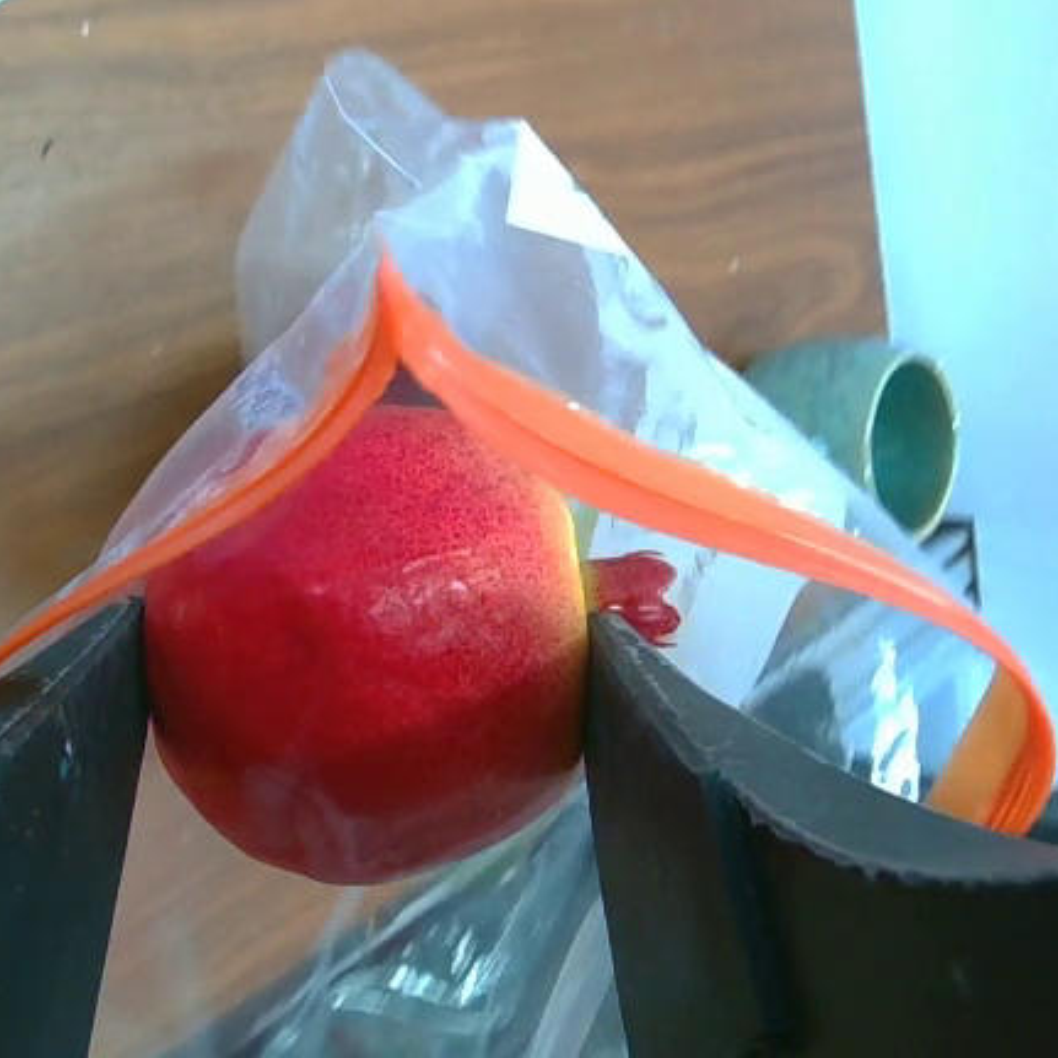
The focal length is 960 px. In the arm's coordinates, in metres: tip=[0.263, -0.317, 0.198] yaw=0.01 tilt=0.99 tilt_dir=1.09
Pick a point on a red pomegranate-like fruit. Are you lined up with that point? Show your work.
Red pomegranate-like fruit: pixel (357, 617)
Going straight down, the gripper lands at: (365, 634)
Offset right in the image ≈ -0.017 m
Offset up in the image ≈ 0.007 m
Image right, in the arm's axes = (cos(yaw), sin(yaw)) = (cos(0.01), sin(0.01)) = (1.000, 0.010)
Image up, in the arm's axes = (-sin(yaw), cos(yaw)) = (-0.010, 1.000)
Move = offset right × image right + offset up × image up = -0.017 × (1.000, 0.010) + 0.007 × (-0.010, 1.000) = (-0.017, 0.007) m
Goal = tip + move = (0.263, -0.317) + (-0.017, 0.007) = (0.246, -0.310) m
Length of the move = √((-0.017)² + 0.007²) = 0.018 m
Lined up (within 0.02 m)? 0.018 < 0.02, so yes
